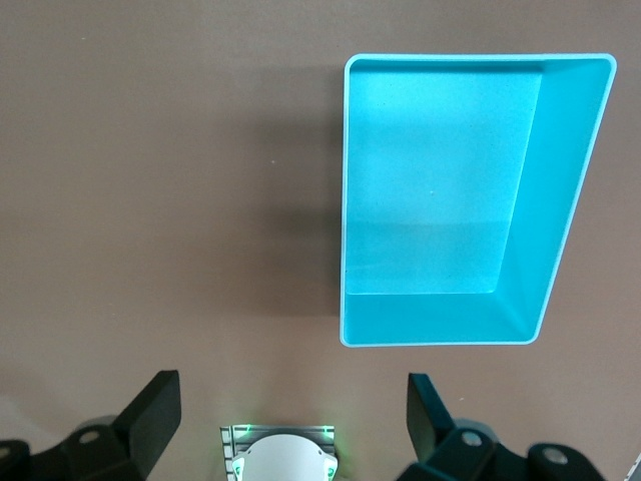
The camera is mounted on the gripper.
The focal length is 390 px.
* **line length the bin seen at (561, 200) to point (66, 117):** 56.2 cm
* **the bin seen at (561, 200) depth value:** 40.9 cm
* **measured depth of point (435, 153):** 47.0 cm
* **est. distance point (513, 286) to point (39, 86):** 61.9 cm
